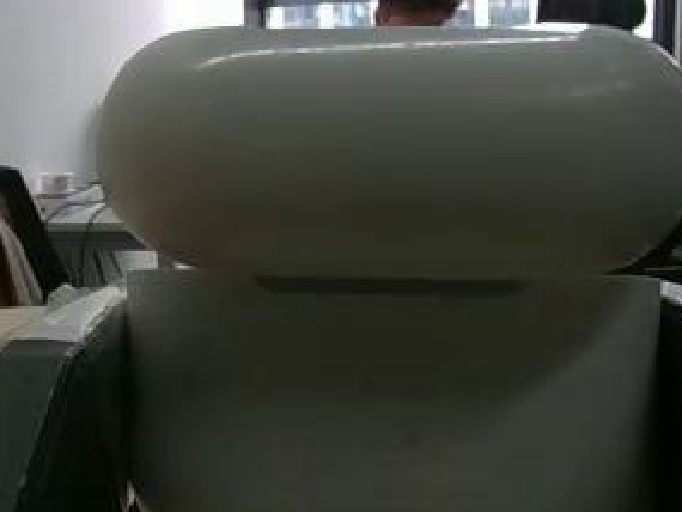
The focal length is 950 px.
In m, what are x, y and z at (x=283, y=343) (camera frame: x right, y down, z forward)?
(-0.006, 0.008, 0.087)

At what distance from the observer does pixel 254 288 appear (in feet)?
0.285

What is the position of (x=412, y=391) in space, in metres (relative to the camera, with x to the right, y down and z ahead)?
(0.006, 0.012, 0.086)

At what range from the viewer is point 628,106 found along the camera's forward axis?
74 mm

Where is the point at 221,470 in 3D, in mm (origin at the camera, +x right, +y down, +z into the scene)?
(-11, 20, 88)

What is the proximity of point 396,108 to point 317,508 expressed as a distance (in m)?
0.038

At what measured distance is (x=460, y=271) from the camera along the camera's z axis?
0.080 meters

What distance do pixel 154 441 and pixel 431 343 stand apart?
2.8 cm

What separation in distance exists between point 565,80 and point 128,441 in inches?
2.09

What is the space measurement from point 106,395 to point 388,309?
27 mm

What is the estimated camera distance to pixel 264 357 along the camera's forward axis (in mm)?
87

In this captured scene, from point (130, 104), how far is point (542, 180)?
33mm

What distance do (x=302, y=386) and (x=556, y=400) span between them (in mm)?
23

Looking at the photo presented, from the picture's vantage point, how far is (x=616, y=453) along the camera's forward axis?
0.085 m

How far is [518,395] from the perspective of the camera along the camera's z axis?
0.280ft

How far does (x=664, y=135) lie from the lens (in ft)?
0.243

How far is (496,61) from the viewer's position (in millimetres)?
75

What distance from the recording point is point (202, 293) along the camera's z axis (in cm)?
8.8
